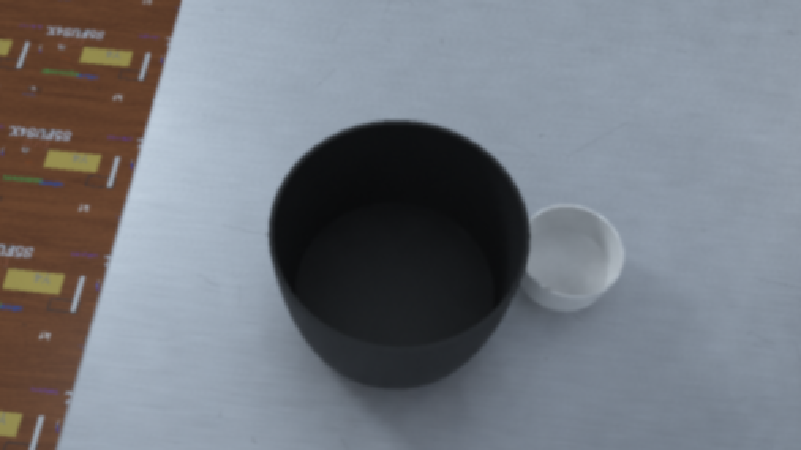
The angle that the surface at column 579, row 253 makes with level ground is 0°.
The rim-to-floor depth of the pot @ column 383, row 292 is 0.067 metres.
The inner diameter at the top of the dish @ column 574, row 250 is 0.050 metres.
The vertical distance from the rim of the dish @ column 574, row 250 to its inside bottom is 0.019 metres.
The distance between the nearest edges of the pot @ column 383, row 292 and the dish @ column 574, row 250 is 0.007 metres.
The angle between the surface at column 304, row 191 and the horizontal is 88°.
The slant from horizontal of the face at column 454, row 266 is 0°.
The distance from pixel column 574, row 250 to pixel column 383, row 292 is 0.104 metres.
